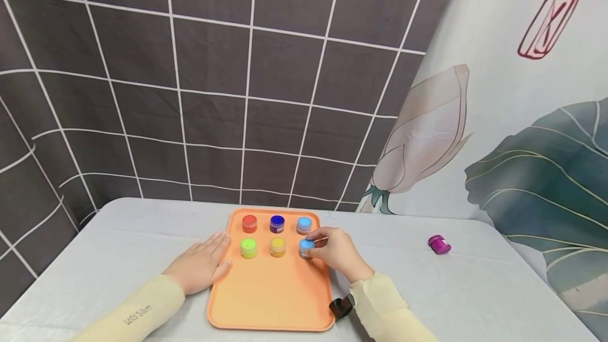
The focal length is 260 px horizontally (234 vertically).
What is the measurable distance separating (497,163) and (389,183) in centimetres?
24.9

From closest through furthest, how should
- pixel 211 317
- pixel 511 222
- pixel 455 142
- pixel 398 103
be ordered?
pixel 211 317 → pixel 398 103 → pixel 455 142 → pixel 511 222

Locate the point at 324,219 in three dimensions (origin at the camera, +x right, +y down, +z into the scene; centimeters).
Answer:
(5.0, 13.7, 65.8)

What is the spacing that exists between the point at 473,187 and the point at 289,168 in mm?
467

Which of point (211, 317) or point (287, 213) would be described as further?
point (287, 213)

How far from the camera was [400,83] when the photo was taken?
0.503 m

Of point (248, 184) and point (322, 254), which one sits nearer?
point (322, 254)

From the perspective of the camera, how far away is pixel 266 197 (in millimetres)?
654

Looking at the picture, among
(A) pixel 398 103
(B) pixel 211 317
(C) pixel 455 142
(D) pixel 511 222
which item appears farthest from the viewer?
(D) pixel 511 222

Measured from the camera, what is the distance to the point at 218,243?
0.518m

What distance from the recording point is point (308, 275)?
512 millimetres

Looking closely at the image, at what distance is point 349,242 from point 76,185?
61.3 cm

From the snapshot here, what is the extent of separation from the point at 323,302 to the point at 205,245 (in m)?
0.257

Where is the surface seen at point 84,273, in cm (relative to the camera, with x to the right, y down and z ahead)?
(-40.5, 21.1, 44.2)

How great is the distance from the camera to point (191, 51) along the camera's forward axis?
44.1cm

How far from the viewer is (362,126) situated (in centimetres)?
54.6

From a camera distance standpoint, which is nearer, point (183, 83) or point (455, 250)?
point (183, 83)

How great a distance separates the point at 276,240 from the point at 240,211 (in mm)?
144

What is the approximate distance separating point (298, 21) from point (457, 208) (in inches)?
24.15

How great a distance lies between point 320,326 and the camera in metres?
0.427

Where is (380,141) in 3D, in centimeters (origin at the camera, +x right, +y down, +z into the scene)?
(16.2, -6.9, 57.3)

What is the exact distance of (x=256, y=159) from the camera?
587 millimetres

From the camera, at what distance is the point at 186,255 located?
459mm
